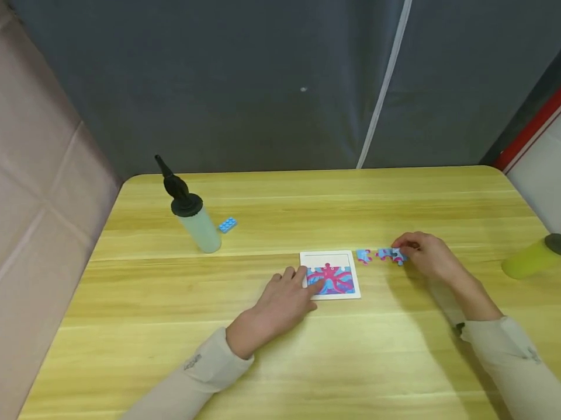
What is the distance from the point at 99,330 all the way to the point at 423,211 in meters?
0.694

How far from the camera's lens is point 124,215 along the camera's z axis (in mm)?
633

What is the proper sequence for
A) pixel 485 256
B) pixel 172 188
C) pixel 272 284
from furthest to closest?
1. pixel 485 256
2. pixel 272 284
3. pixel 172 188

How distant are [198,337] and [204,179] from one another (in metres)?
0.403

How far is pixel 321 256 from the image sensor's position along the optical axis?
55.9 centimetres

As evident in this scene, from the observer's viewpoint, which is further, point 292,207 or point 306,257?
point 292,207

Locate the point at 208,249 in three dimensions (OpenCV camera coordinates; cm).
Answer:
(-15.1, 9.2, 58.2)

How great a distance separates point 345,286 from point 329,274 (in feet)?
0.122

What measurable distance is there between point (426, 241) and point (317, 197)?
26.2 cm

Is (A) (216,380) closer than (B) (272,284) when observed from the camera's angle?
Yes

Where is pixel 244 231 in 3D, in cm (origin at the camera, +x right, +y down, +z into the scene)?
(-7.9, 5.2, 60.5)

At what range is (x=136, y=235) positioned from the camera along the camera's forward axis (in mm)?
606

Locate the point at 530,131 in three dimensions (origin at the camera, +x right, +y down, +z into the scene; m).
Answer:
(0.616, -0.215, 0.641)

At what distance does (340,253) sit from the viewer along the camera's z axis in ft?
1.845

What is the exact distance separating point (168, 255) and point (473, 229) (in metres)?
0.665

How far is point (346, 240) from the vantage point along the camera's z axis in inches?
22.68

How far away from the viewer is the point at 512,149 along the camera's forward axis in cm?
69.3

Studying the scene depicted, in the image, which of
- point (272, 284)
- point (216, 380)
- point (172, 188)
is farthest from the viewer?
point (272, 284)

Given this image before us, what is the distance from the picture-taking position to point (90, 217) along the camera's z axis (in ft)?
1.971

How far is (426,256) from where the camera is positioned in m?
0.454

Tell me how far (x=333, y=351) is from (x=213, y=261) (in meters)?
0.294

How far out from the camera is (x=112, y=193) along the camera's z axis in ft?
2.286

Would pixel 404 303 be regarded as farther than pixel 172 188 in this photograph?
Yes
